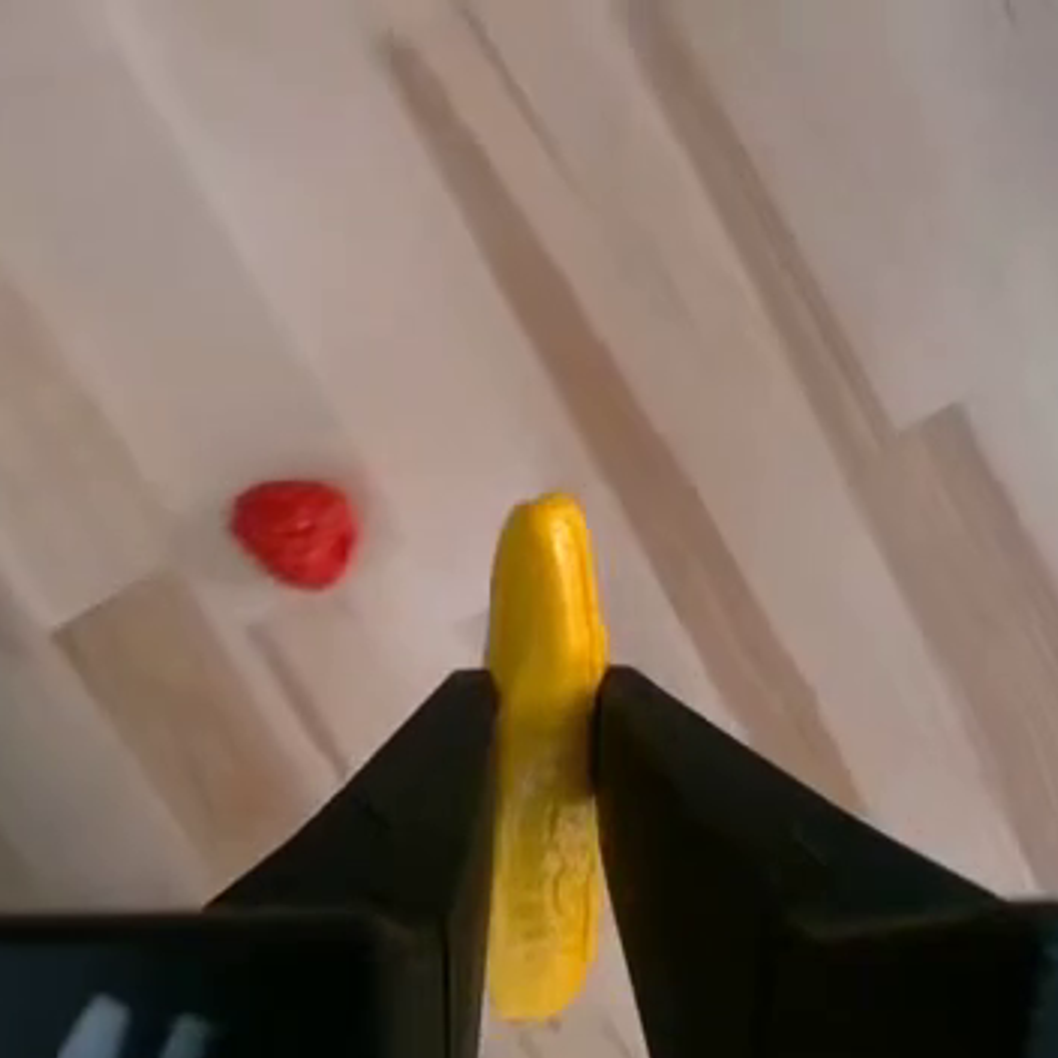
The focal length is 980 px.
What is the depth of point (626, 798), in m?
0.086
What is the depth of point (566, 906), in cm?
10.7
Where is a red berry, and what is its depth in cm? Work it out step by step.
Position in the image: (293, 521)
Edges: (235, 535), (356, 535)
Size in the image = 356 − 235 = 121 px
Real size ≈ 2.5 cm
Distance = focal length × real size / size in the image = 980 × 2.5 / 121 = 20.2 cm
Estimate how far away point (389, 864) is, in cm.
6.3
